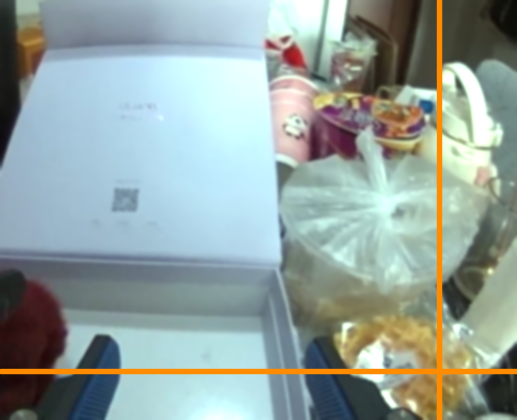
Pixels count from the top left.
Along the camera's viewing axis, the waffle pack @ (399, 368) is 214mm out.
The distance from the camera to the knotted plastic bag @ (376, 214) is 257mm.
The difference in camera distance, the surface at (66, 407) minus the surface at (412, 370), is -143mm.
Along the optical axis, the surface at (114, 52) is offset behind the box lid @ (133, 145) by 45mm.
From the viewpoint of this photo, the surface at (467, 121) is 354mm away.
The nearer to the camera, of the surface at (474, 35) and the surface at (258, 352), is the surface at (258, 352).
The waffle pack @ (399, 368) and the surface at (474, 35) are 2888mm apart.
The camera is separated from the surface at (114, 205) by 259mm.
